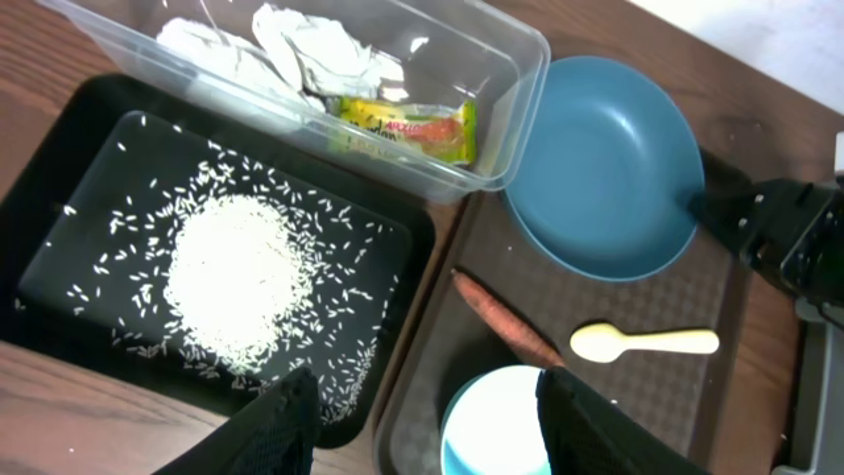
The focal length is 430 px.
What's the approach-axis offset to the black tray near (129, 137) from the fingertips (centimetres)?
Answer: 25.6 centimetres
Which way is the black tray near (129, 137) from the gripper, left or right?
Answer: left
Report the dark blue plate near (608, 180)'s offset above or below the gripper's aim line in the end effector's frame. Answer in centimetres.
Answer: 6.2 centimetres down
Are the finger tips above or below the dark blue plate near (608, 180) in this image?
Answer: below
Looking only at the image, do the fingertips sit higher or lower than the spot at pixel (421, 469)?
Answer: higher
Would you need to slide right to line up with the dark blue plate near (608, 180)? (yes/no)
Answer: yes
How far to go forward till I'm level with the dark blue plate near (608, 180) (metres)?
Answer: 0.335 metres
